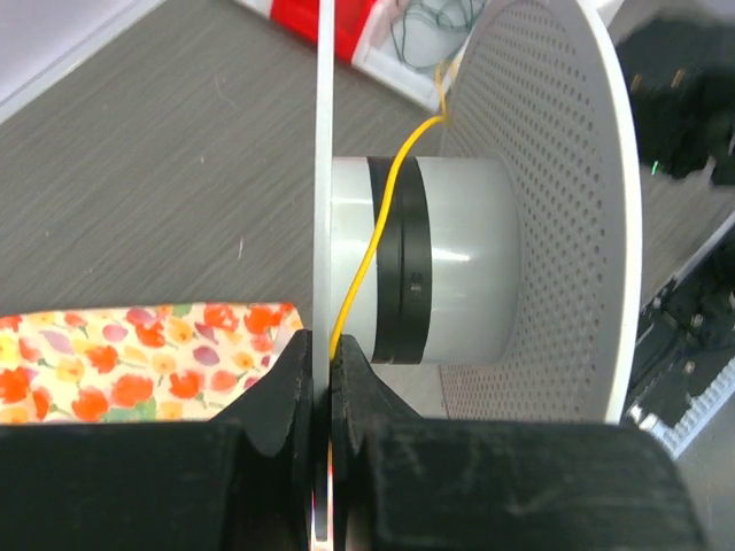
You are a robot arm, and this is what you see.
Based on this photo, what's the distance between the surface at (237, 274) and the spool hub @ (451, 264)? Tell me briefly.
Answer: Roughly 17.8 in in a straight line.
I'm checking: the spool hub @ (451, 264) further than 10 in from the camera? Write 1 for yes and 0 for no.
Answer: 0
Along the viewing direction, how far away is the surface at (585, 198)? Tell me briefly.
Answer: Estimated at 4.7 in.
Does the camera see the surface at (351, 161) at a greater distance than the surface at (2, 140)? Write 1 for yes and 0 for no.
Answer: 0
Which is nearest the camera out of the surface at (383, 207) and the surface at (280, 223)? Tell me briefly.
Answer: Going with the surface at (383, 207).
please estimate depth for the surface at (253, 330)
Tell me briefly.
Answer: I'd say 20.9 in.
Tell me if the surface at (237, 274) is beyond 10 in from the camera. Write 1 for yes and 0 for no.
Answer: 1
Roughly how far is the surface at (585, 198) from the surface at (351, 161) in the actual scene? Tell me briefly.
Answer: roughly 2.9 in
